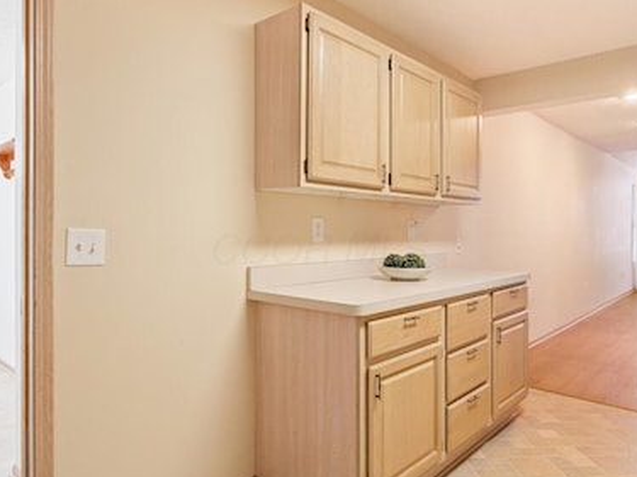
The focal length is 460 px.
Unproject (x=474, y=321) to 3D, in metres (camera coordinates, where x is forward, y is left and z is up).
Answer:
(2.32, -0.78, -0.42)

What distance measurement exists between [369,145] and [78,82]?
1210 millimetres

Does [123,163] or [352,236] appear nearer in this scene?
[123,163]

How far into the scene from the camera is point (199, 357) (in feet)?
6.10

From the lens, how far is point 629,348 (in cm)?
463

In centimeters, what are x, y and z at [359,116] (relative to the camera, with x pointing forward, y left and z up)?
(212, -19, 55)

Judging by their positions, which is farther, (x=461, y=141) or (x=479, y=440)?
(x=461, y=141)

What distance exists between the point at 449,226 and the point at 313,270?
158 centimetres

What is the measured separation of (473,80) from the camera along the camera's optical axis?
3.62 metres

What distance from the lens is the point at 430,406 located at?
78.3 inches

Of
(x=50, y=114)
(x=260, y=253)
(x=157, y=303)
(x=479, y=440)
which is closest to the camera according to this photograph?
(x=50, y=114)

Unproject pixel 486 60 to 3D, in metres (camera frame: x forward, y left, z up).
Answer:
(3.23, -1.16, 1.23)

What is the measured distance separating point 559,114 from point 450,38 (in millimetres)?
2733

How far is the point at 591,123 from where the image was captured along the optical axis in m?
5.34

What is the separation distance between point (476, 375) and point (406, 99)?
4.78 ft

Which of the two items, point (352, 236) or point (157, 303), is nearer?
point (157, 303)

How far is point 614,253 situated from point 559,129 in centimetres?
358

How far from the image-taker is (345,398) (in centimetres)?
167

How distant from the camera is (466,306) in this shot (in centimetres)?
225

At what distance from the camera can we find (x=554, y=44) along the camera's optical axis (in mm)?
2952

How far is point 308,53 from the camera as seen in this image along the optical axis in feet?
6.22

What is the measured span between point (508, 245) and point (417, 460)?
2.94 metres

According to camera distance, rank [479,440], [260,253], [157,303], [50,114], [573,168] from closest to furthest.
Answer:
[50,114]
[157,303]
[260,253]
[479,440]
[573,168]
